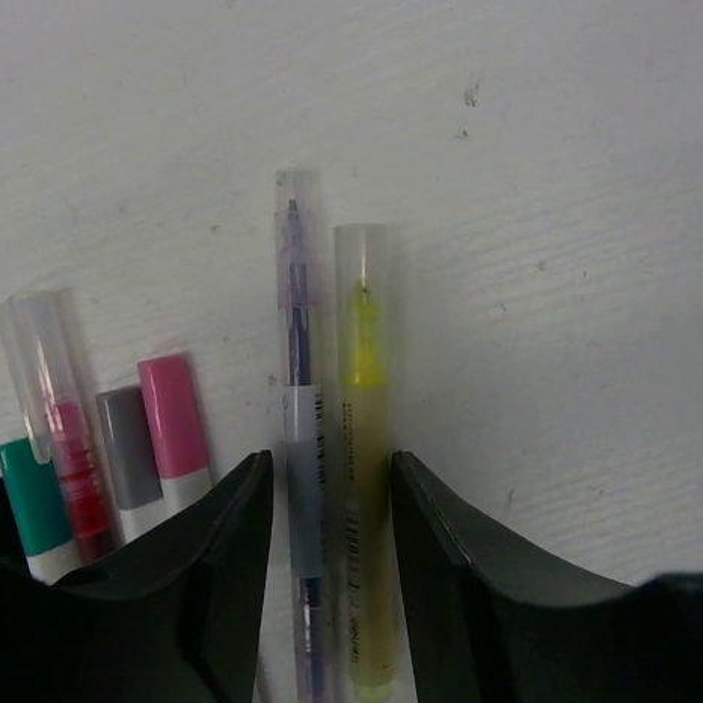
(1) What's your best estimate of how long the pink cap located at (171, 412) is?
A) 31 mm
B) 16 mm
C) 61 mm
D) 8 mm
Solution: A
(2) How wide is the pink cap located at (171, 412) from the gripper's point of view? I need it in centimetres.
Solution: 1.2 cm
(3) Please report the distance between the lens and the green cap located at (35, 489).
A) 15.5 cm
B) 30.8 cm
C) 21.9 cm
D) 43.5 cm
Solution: A
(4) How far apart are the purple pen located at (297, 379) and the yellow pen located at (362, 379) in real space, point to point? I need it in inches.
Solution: 0.7 in
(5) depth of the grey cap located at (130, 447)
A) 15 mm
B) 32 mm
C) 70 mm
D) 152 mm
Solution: D
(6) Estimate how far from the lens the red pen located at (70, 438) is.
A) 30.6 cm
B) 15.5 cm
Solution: B
